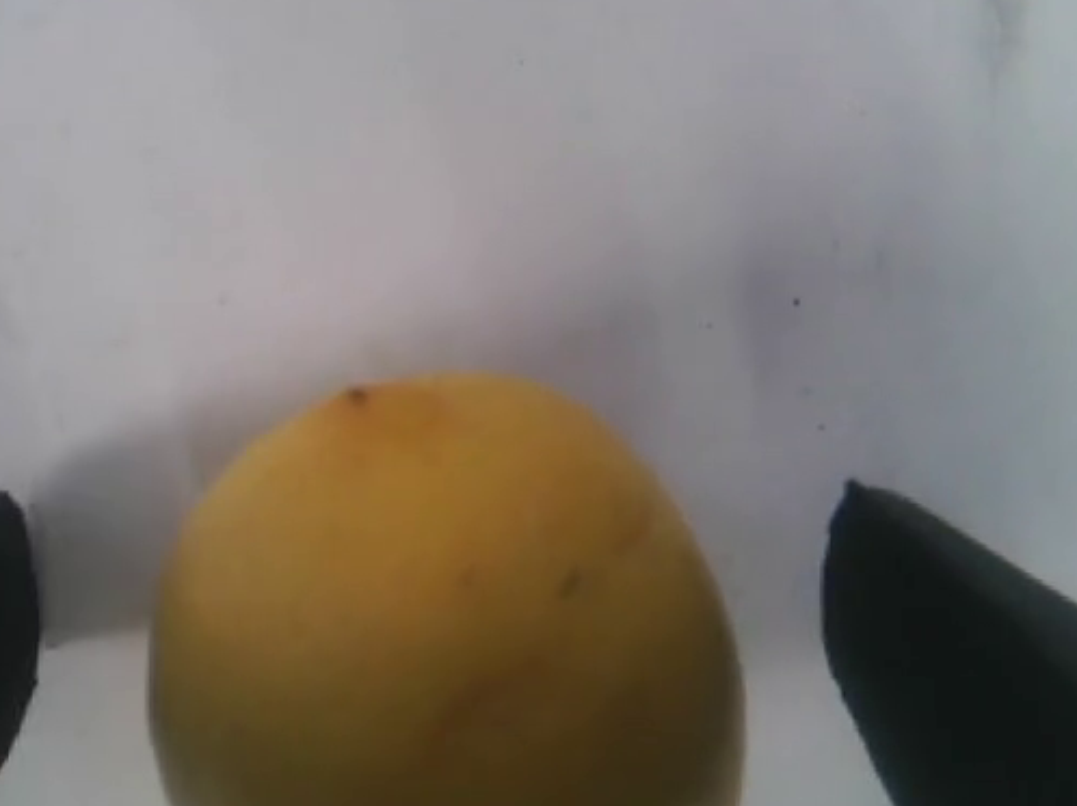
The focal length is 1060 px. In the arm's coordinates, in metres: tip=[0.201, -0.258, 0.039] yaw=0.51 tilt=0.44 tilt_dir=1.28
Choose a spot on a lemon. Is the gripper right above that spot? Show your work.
Lemon: pixel (453, 623)
Where the gripper would land: (430, 566)
Error right in the image ≈ -0.011 m (measured parallel to the ground, though from here the point appears right of the landing spot)
Error up in the image ≈ 0.007 m (measured parallel to the ground, though from here the point appears below the landing spot)
Image right, in the arm's axes = (cos(yaw), sin(yaw)) = (cos(0.51), sin(0.51)) = (0.873, 0.488)
Image up, in the arm's axes = (-sin(yaw), cos(yaw)) = (-0.488, 0.873)
Move = error right * image right + error up * image up = -0.011 * (0.873, 0.488) + 0.007 * (-0.488, 0.873) = (-0.013, 0.001) m
Goal = tip + move = (0.201, -0.258) + (-0.013, 0.001) = (0.188, -0.257) m
Distance to move = sqrt((-0.013)^2 + 0.001^2) = 0.013 m
Lined up (within 0.02 m)? 0.013 < 0.02, so yes
